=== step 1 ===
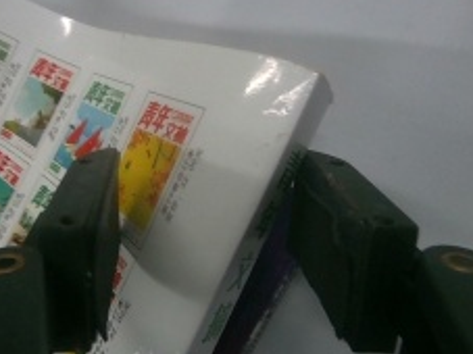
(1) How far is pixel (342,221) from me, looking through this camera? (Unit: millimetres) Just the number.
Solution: 77
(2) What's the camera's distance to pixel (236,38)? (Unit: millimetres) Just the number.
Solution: 163
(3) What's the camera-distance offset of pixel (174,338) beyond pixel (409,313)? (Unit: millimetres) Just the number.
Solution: 21
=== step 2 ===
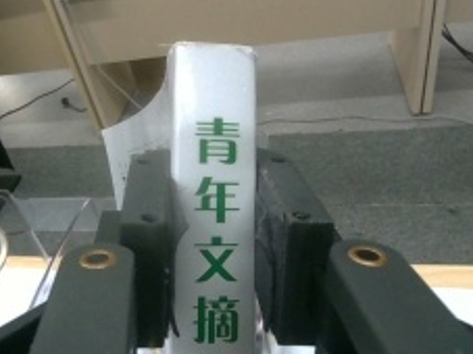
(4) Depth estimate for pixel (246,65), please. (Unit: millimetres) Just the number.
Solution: 95
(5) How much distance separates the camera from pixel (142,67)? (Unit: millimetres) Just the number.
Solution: 1973
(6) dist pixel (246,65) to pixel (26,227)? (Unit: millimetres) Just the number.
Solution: 379
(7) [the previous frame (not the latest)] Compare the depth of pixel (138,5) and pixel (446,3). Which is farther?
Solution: pixel (138,5)
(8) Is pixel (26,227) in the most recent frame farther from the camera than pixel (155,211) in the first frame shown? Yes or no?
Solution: yes
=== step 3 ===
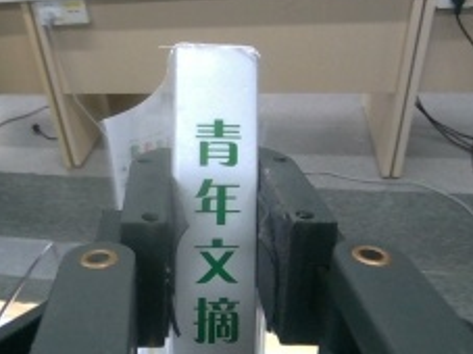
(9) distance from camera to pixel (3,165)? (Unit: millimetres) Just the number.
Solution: 1796
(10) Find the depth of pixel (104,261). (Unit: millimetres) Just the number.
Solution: 67
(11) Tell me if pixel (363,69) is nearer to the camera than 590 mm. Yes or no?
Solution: no
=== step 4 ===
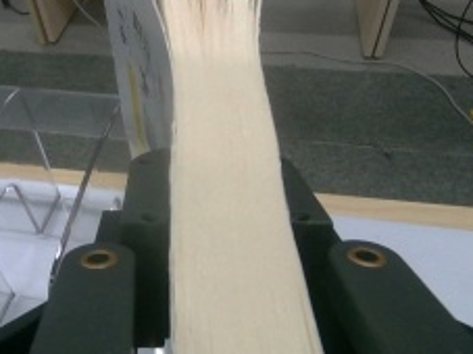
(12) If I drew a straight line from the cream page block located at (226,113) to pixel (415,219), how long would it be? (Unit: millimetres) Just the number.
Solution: 352
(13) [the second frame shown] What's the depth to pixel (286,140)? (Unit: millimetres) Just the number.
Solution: 1681
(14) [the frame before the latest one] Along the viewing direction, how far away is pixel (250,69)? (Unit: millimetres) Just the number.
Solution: 97
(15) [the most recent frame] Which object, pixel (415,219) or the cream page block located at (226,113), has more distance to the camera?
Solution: pixel (415,219)
